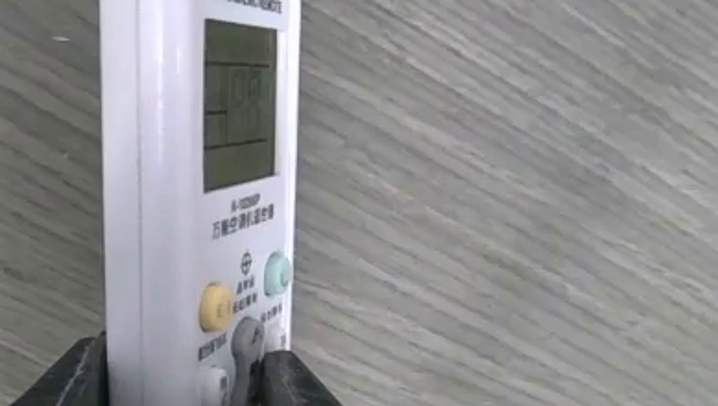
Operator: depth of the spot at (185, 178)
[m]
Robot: 0.112 m.
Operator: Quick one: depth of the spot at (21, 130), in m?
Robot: 0.145 m.
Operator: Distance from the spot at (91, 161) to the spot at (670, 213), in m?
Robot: 0.126 m.
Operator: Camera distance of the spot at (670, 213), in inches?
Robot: 7.5 in.
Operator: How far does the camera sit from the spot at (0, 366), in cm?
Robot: 14.9 cm.
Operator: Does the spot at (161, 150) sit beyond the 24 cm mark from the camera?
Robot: No.
